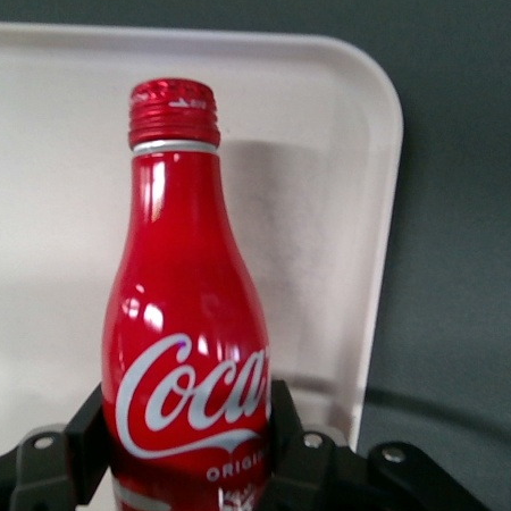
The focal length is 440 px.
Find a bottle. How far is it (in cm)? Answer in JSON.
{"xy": [185, 383], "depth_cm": 10.3}
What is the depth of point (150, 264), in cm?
10.8
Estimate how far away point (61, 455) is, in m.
0.100
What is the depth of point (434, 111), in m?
0.173
